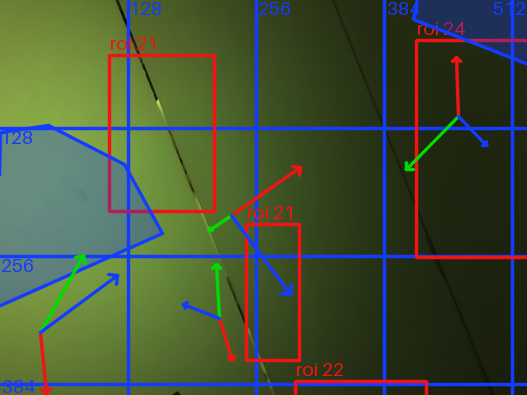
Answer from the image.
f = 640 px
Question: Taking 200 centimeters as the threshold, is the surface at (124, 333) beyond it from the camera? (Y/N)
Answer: N

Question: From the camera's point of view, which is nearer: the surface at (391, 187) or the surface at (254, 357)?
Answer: the surface at (391, 187)

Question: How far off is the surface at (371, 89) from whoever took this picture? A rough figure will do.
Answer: roughly 69 centimeters

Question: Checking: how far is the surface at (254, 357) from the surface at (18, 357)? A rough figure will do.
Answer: roughly 35 centimeters

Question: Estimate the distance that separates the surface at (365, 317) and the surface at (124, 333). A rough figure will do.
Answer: roughly 35 centimeters

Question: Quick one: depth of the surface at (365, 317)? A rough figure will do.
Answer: roughly 79 centimeters

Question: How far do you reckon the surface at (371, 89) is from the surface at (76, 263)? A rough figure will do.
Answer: roughly 48 centimeters

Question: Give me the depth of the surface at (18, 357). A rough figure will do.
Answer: roughly 85 centimeters

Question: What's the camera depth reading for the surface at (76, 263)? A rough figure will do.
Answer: roughly 91 centimeters

